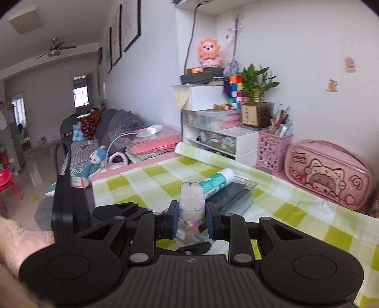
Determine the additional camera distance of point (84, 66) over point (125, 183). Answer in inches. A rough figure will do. 118
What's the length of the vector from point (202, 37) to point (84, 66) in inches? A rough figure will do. 179
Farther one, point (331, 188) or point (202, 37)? point (202, 37)
